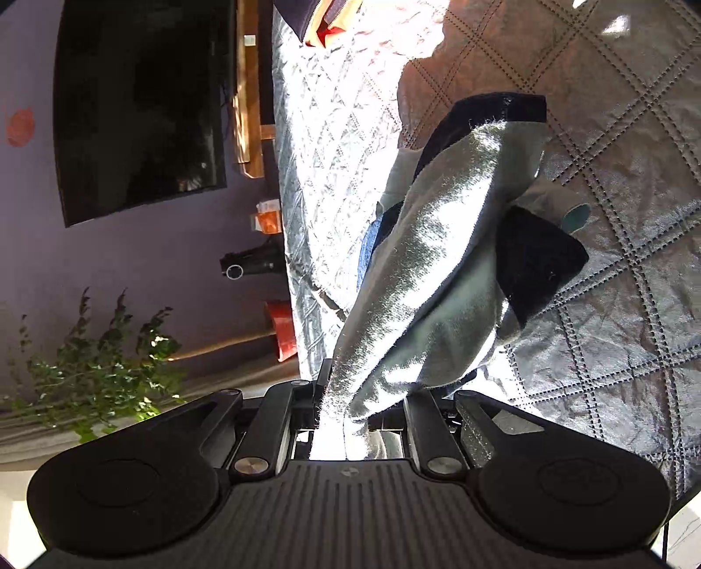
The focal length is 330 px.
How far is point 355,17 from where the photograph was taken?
0.221m

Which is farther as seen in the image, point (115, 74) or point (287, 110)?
point (115, 74)

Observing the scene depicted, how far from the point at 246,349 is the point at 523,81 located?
126.7 cm

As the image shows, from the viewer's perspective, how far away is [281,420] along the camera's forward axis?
74 mm

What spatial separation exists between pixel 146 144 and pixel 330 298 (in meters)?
0.942

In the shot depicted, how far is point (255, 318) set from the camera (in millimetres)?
1270

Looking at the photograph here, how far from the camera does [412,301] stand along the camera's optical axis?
85 mm

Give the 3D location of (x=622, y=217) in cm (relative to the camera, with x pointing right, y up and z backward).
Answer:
(14.2, 4.0, -12.3)

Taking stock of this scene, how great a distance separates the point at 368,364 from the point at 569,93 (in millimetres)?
180

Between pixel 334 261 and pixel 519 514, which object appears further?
pixel 334 261

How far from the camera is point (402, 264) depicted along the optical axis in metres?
0.085

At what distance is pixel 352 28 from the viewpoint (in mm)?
235

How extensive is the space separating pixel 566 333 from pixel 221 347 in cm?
118.4

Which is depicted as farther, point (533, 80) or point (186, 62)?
point (186, 62)

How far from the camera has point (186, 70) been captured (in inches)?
32.33

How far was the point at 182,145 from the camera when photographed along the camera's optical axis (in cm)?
92.2

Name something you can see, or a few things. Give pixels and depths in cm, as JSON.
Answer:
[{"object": "quilted silver bedspread", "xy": [614, 262], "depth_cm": 13.4}, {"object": "pale grey garment", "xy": [420, 272], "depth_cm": 8.4}]

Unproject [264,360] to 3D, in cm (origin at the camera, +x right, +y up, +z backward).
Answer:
(-35.9, -28.0, -133.0)
